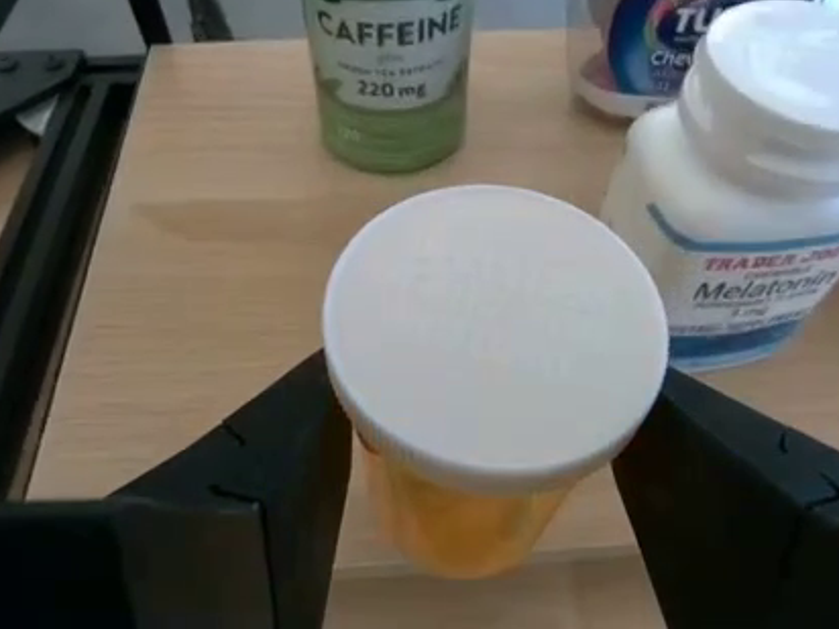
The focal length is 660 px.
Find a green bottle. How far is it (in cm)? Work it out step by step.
Location: (387, 27)
Edge pixels: (308, 34), (471, 34)
Apparent size = 471 - 308 = 163 px
Physical size ≈ 4.3 cm
Depth = focal length * physical size / apparent size = 660 * 4.3 / 163 = 17.4 cm
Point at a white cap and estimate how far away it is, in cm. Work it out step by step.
Location: (495, 332)
Edge pixels: (324, 339), (666, 339)
Apparent size = 666 - 324 = 342 px
Physical size ≈ 4.3 cm
Depth = focal length * physical size / apparent size = 660 * 4.3 / 342 = 8.3 cm
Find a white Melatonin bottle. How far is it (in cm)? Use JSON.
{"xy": [780, 184], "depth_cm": 11.3}
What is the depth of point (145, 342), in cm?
17.6
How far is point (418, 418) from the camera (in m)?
0.077
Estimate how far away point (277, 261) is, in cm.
19.1
